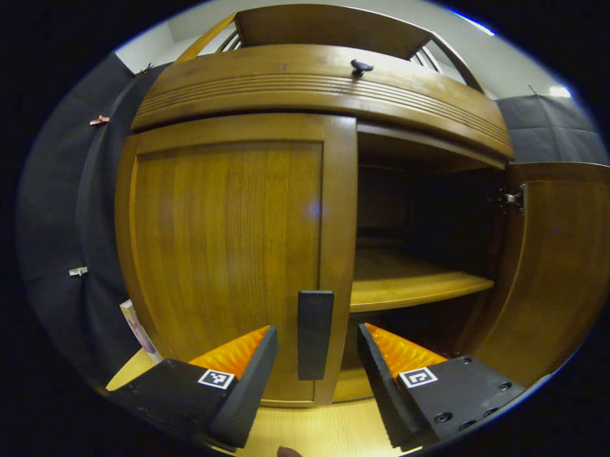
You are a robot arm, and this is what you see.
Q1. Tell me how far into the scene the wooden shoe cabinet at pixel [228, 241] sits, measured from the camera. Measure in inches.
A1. 7.1 inches

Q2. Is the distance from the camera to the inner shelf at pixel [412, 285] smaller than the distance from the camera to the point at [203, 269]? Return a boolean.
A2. False

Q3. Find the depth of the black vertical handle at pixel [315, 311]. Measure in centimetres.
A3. 16.5 centimetres

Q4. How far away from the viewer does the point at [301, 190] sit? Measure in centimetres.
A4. 18.0 centimetres

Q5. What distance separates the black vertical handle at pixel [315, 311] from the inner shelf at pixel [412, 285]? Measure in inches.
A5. 6.5 inches

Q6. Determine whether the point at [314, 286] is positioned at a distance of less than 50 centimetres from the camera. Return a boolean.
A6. True

